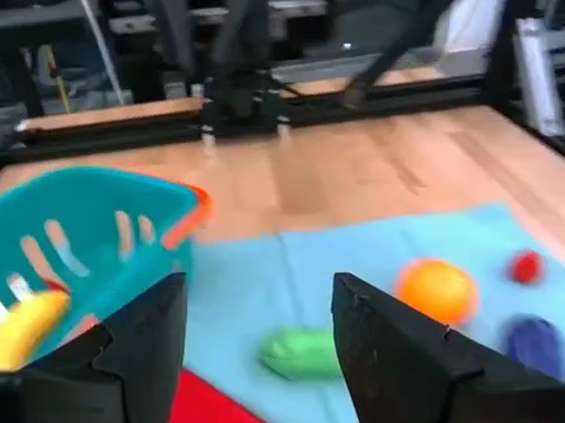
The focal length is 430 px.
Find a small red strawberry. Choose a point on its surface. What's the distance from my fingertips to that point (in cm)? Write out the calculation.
Where the fingertips would meet: at (262, 292), depth ≈ 11.0 cm
Small red strawberry: at (526, 266), depth ≈ 33.0 cm
Ahead = object depth - fingertip depth = 33.0 - 11.0 = 22.0 cm
Right of the fingertips ≈ 22.8 cm
Down from the fingertips ≈ 1.9 cm
Straight-line distance = sqrt(ahead^2 + right^2 + down^2) = sqrt(22.0^2 + 22.8^2 + 1.9^2) = 31.7 cm
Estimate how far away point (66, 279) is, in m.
0.393
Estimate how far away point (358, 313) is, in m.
0.087
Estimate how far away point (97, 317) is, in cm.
23.7
